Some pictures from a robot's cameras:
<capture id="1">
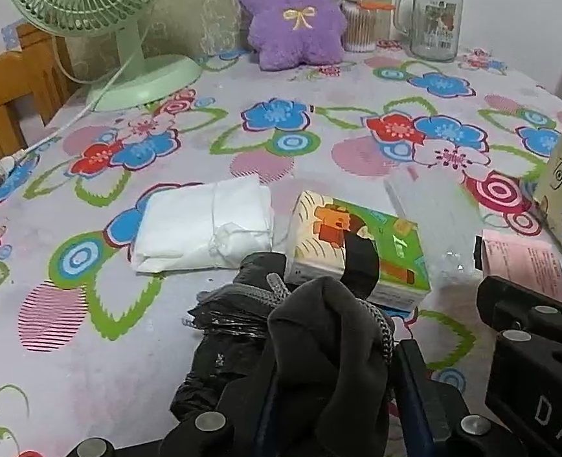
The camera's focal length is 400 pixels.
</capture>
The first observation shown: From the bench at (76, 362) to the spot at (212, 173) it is 0.188 metres.
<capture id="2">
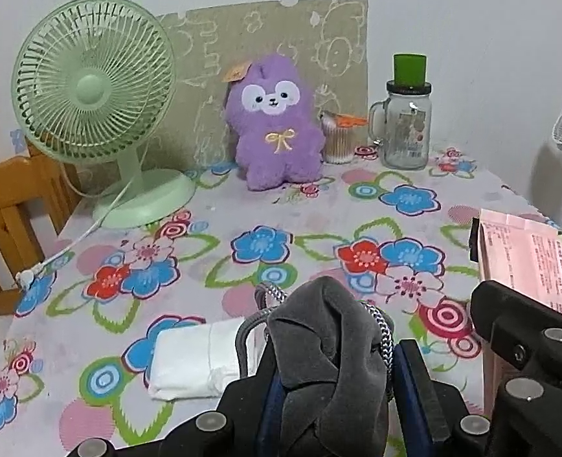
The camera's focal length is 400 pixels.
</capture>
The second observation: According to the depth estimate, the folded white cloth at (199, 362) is 0.297 metres from the camera.
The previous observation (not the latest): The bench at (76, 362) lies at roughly 0.198 metres from the camera.
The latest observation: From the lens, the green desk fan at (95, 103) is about 0.425 metres away.
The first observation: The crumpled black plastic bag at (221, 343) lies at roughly 0.125 metres from the camera.
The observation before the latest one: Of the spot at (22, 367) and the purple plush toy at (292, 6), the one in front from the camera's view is the spot at (22, 367).
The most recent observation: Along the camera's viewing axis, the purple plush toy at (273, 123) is 0.588 metres out.
